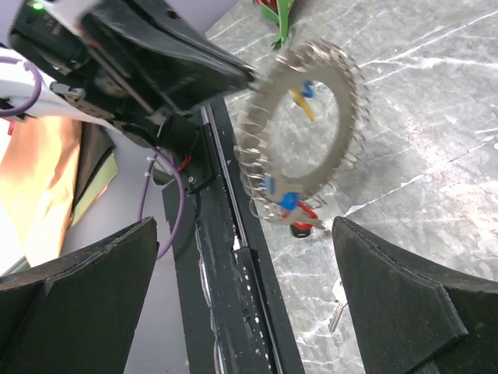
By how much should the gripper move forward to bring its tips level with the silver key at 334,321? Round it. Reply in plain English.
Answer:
The silver key at 334,321 lies ahead of the gripper tips, along the gripper axis, by 0.01 m.
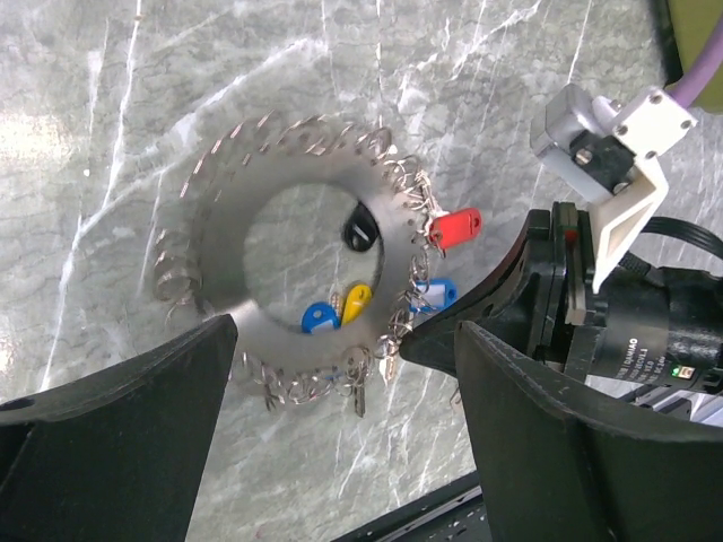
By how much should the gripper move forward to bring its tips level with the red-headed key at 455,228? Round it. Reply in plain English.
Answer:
The red-headed key at 455,228 lies ahead of the gripper tips, along the gripper axis, by 0.13 m.
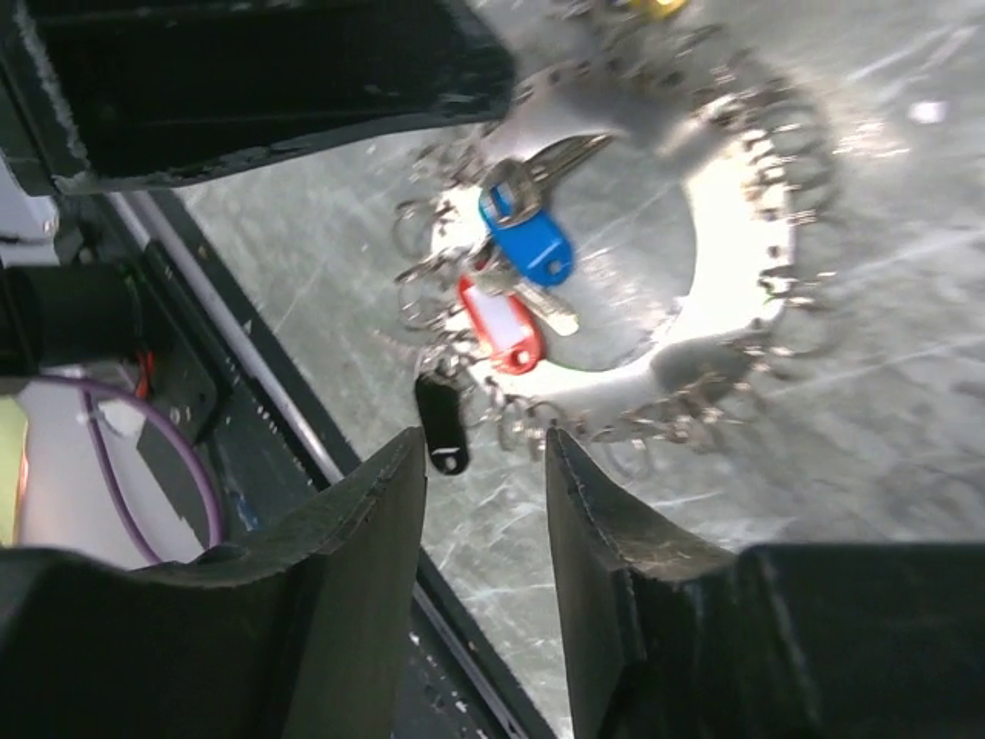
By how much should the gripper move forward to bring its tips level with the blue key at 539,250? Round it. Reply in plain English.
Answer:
The blue key at 539,250 lies ahead of the gripper tips, along the gripper axis, by 0.10 m.
